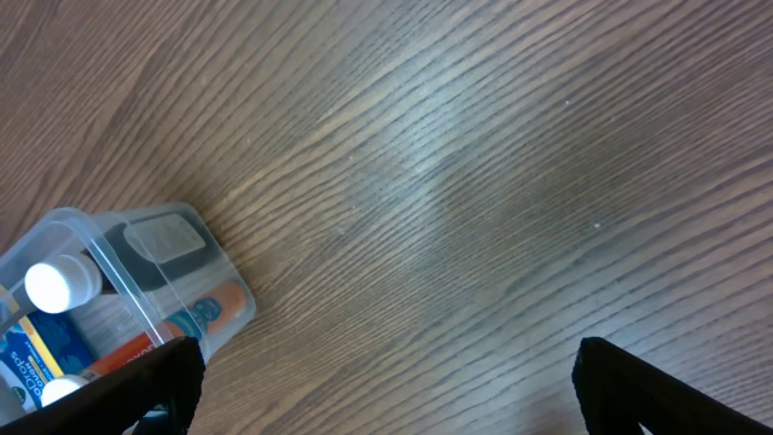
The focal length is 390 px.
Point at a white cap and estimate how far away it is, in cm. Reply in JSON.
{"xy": [63, 279], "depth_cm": 20.7}
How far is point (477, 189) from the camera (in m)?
0.254
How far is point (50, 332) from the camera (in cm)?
35.7
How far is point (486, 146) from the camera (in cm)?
24.8
